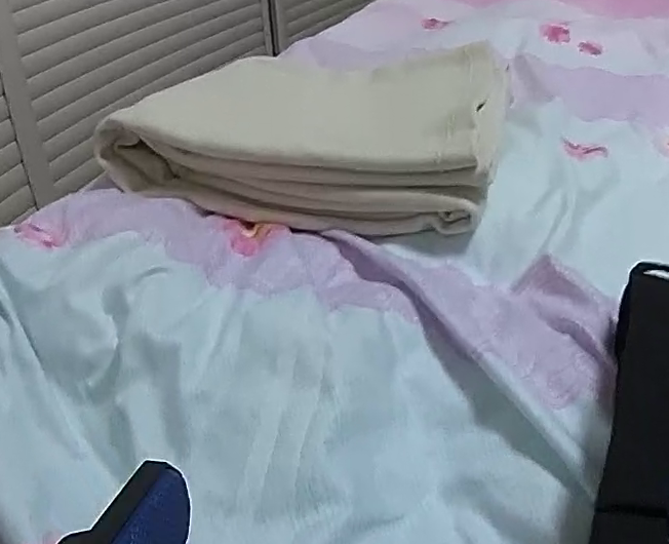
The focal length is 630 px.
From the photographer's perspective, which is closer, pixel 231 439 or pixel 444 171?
pixel 231 439

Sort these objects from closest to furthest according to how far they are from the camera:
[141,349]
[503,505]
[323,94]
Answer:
[503,505]
[141,349]
[323,94]

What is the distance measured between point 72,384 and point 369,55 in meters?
0.547

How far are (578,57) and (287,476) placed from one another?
603 millimetres

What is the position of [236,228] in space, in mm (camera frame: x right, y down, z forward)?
(-69, -31, 442)

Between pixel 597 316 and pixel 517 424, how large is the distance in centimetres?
9.5

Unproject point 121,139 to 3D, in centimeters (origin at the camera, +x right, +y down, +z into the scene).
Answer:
(-16.6, -10.1, 46.1)

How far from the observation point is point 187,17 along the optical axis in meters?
1.343

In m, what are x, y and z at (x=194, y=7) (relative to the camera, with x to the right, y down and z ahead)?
(-0.341, -0.609, 1.358)

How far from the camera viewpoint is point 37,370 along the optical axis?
13.60 inches

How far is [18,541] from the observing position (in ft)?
0.885

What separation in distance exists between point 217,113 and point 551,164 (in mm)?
263

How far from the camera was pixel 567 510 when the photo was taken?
24.3 cm

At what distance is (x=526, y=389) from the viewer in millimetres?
291

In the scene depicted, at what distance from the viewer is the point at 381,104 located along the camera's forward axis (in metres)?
0.490

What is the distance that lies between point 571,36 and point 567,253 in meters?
0.472

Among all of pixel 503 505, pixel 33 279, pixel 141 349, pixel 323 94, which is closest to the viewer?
pixel 503 505

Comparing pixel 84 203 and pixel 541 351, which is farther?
pixel 84 203

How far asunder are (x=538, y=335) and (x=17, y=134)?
3.117ft

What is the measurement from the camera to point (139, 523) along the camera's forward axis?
9.8 cm

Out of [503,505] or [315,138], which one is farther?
[315,138]

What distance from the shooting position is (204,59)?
1435 millimetres

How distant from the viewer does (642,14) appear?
0.867 meters
